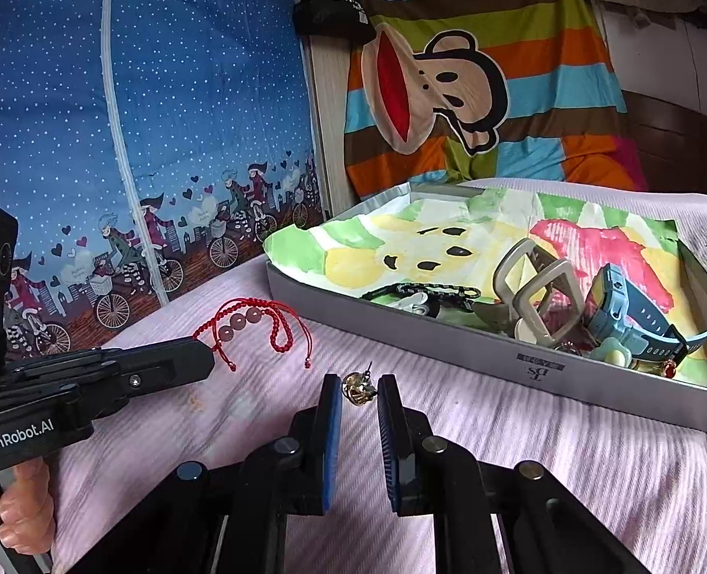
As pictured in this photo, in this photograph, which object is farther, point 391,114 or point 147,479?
point 391,114

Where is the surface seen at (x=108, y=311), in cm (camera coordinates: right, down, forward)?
(-61.3, 5.1, 61.9)

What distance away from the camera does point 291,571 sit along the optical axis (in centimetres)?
7.7

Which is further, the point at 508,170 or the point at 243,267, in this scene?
the point at 508,170

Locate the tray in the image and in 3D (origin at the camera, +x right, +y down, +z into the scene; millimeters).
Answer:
[518, 373], at (81, 41, 136)

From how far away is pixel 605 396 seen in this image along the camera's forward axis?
4.34 inches

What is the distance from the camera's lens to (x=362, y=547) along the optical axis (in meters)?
0.086

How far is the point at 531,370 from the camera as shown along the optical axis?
0.130 metres

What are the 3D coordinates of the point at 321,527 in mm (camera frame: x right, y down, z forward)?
(-12, 89, 93)

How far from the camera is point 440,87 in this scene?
1172 mm

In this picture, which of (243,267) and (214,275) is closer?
(243,267)

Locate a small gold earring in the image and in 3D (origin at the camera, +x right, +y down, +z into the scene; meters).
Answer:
(357, 387), at (0.002, 0.043, 0.131)

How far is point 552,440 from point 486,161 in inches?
48.40

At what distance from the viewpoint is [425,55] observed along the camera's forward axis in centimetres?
116.7

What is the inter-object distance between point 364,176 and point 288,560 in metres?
1.396

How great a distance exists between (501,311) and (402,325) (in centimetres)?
5.3

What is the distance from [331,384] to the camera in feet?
0.357

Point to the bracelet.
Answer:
(239, 321)

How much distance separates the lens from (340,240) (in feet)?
0.932

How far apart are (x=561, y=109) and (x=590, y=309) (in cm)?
132.0
